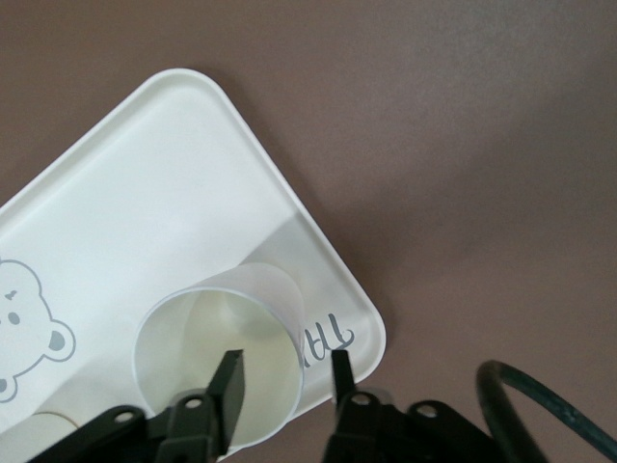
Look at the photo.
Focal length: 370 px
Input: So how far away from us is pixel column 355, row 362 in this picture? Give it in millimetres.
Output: 236 mm
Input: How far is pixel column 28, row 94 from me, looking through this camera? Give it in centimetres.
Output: 23.7 cm
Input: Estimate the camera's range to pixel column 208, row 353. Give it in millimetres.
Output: 214 mm
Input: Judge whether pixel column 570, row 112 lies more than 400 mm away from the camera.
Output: No
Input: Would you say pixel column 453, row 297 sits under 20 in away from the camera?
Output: Yes
